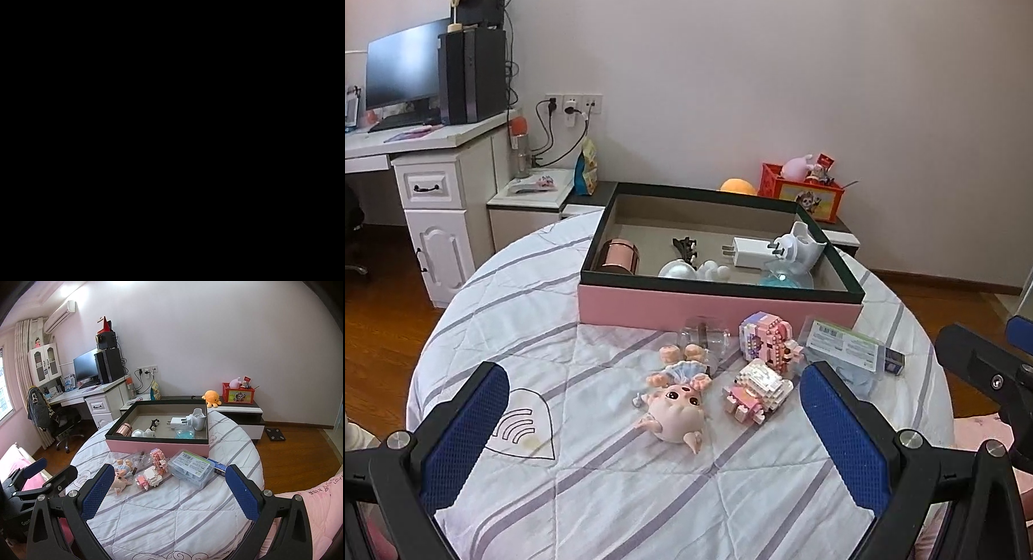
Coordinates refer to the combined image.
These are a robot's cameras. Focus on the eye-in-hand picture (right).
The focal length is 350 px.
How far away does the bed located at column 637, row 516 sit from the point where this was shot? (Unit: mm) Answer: 184mm
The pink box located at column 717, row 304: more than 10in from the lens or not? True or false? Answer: true
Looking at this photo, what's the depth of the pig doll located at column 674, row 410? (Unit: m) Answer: 0.226m
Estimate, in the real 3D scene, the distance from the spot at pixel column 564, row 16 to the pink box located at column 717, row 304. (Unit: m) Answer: 1.431m
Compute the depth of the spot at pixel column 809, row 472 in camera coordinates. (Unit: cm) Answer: 22.4cm
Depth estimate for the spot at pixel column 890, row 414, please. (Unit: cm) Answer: 27.0cm
